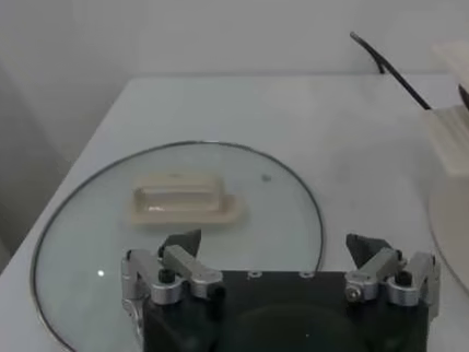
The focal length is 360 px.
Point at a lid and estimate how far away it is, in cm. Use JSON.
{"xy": [271, 241], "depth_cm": 34.2}
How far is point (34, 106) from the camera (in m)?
0.658
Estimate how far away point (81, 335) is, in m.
0.273
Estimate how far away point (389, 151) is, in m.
0.451
